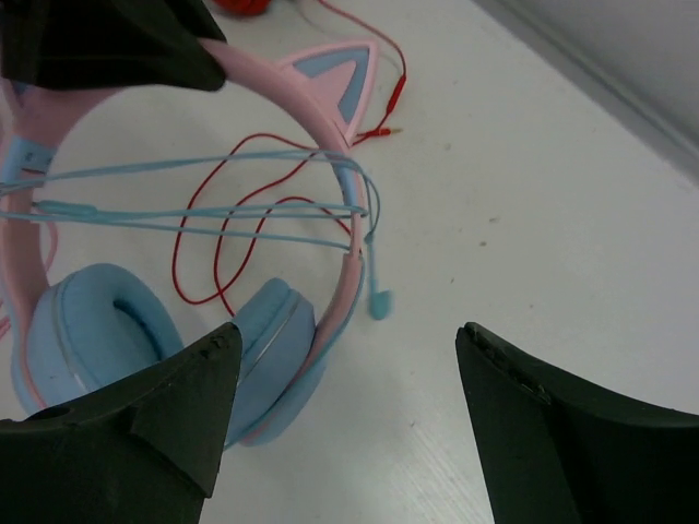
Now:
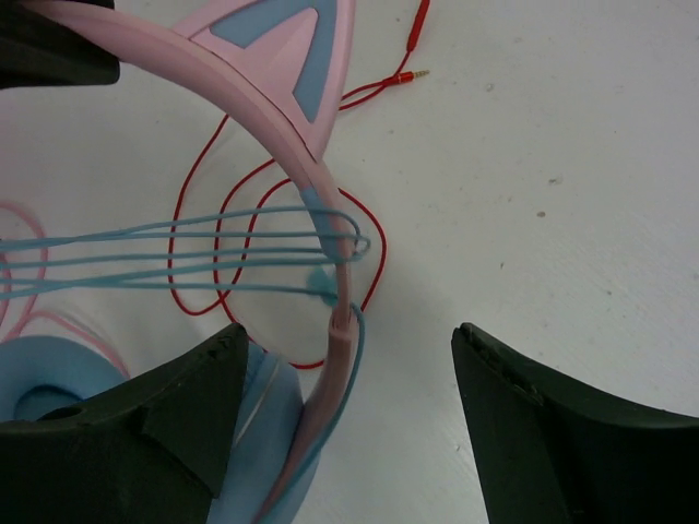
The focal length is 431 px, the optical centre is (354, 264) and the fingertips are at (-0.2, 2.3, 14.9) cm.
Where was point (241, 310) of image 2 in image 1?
[239, 304]
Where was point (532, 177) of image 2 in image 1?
[477, 215]
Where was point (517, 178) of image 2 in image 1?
[466, 215]
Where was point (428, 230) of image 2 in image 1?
[396, 249]
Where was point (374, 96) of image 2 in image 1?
[359, 143]
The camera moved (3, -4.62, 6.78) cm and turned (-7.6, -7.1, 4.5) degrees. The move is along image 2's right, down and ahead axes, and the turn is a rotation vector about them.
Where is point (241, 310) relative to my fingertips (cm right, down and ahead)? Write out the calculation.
Match in image 1: (239, 304)
Lens distortion: small
Without the rotation = (239, 304) rotated by (7.6, 7.1, -4.5) degrees = (296, 253)
Shift in y = 253 - 310 = -57 px
Pixels from centre = 253 - 264 = -11 px
Depth = (focal length * move down - pixels from centre * move ahead) / shift = (431 * (-4.62) - (-11) * 6.78) / (-57) = (-1991.22 - (-74.58)) / (-57) = -1916.64 / (-57) = 33.6 cm
Right of the camera = (x - centre x) * depth / focal length = (241 - 354) * 33.6 / 431 = -8.8 cm
Down from the camera = (y - centre y) * depth / focal length = (310 - 264) * 33.6 / 431 = 3.6 cm
Offset = (right, down, depth) - fingertips = (-8.8, 3.6, 33.6) - (-0.2, 2.3, 14.9) = (-8.6, 1.3, 18.7) cm
Would the fingertips close on that exact spot? no
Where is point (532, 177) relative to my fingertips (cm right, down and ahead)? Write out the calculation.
Match in image 1: (477, 215)
Lens distortion: small
Without the rotation = (477, 215) rotated by (7.6, 7.1, -4.5) degrees = (534, 140)
Shift in y = 140 - 177 = -37 px
Pixels from centre = 140 - 264 = -124 px
Depth = (focal length * move down - pixels from centre * move ahead) / shift = (431 * (-4.62) - (-124) * 6.78) / (-37) = (-1991.22 - (-840.72)) / (-37) = -1150.5 / (-37) = 31.1 cm
Right of the camera = (x - centre x) * depth / focal length = (532 - 354) * 31.1 / 431 = 12.8 cm
Down from the camera = (y - centre y) * depth / focal length = (177 - 264) * 31.1 / 431 = -6.3 cm
Offset = (right, down, depth) - fingertips = (12.8, -6.3, 31.1) - (-0.2, 2.3, 14.9) = (13.0, -8.6, 16.2) cm
Would the fingertips close on that exact spot? no
